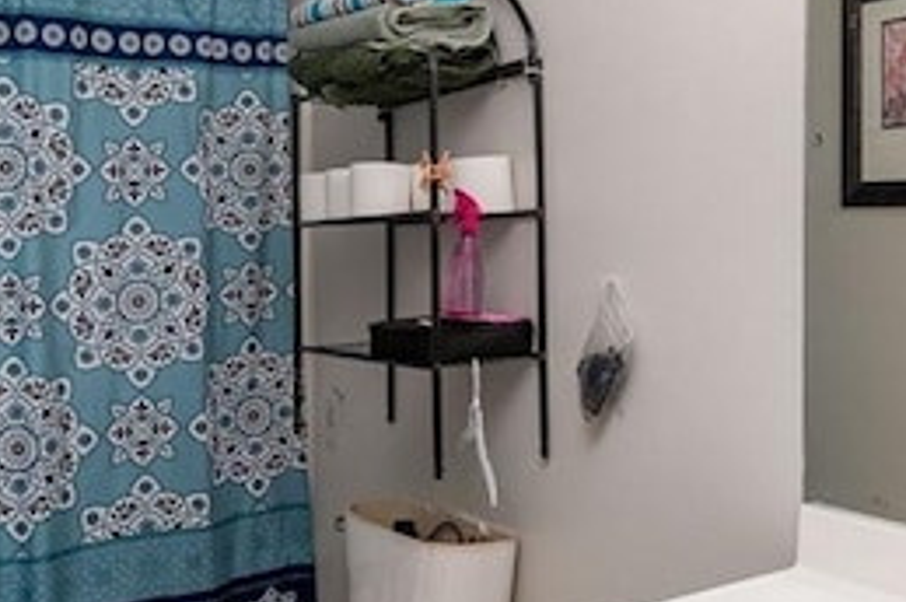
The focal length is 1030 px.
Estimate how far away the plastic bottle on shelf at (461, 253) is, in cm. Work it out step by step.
Edges: (462, 187), (461, 318)
Physical size ≈ 25.2 cm
Apparent size = √((462 − 461)² + (318 − 187)²) = 131 px
Depth = focal length × physical size ÷ apparent size = 1030 × 25.2 ÷ 131 = 198.1 cm
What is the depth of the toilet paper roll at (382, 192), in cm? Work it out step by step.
Edges: (348, 188), (414, 188)
Physical size ≈ 12.7 cm
Apparent size = 414 − 348 = 66 px
Depth = focal length × physical size ÷ apparent size = 1030 × 12.7 ÷ 66 = 198.2 cm
